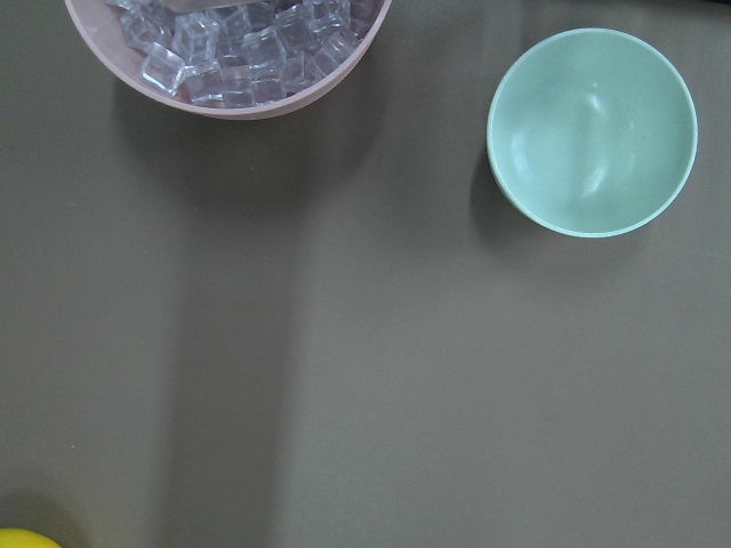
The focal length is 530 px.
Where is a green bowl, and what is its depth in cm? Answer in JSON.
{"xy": [592, 126], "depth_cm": 38.9}
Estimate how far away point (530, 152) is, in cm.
39.2
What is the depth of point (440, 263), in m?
0.399
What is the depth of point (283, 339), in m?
0.399
